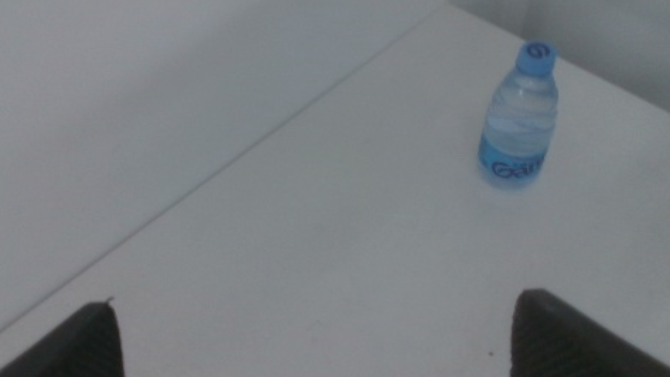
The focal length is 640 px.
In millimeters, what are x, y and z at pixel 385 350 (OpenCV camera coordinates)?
(45, 145, 576)

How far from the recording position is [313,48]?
28.02 inches

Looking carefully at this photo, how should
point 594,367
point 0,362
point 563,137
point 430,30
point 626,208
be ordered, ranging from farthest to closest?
point 430,30 → point 563,137 → point 626,208 → point 0,362 → point 594,367

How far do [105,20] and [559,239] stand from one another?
45.9 cm

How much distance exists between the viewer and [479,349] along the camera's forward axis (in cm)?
57.2

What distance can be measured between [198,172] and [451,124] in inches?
11.40

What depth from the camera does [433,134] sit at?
2.387ft

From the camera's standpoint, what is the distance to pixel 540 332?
0.11 m

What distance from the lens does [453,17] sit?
0.85 metres

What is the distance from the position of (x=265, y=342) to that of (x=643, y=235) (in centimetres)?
37.5

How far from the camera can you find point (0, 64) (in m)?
0.45

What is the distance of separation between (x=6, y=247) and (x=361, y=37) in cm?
45.1

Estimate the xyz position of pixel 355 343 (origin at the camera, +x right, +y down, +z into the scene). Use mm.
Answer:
(18, 141, 581)

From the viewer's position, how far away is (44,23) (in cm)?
46.0

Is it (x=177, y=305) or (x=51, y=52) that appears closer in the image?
(x=51, y=52)

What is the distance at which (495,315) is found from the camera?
1.936ft

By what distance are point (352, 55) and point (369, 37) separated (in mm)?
31

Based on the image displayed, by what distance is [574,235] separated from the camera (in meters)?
0.64

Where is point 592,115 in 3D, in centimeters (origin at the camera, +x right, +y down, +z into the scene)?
(28.6, -8.2, 73.0)

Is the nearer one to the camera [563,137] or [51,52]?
[51,52]

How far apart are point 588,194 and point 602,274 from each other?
94 millimetres

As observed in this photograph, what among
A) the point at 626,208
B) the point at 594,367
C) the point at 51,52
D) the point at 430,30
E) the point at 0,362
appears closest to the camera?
the point at 594,367

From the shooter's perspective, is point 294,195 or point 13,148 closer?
point 13,148
